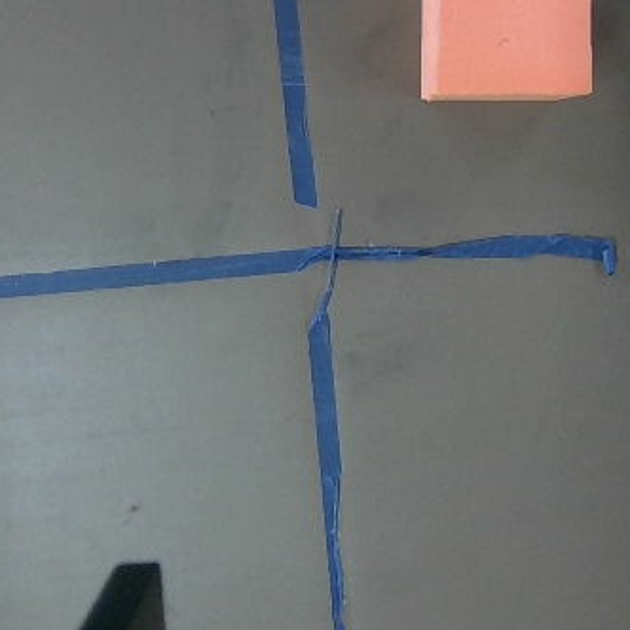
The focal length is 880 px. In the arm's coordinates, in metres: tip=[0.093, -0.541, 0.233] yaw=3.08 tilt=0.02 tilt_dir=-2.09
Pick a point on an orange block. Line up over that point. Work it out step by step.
Orange block: pixel (505, 19)
Where the gripper would land: (387, 342)
Error right in the picture ≈ 0.044 m
Error up in the picture ≈ 0.131 m
Picture right, in the arm's axes = (cos(yaw), sin(yaw)) = (cos(3.08), sin(3.08)) = (-0.998, 0.062)
Picture up, in the arm's axes = (-sin(yaw), cos(yaw)) = (-0.062, -0.998)
Move = error right · picture right + error up · picture up = 0.044 · (-0.998, 0.062) + 0.131 · (-0.062, -0.998) = (-0.052, -0.128) m
Target = tip + move = (0.093, -0.541) + (-0.052, -0.128) = (0.041, -0.669) m
Distance to move = √((-0.052)² + (-0.128)²) = 0.138 m
Already lined up (within 0.02 m)? 0.138 ≥ 0.02, so no
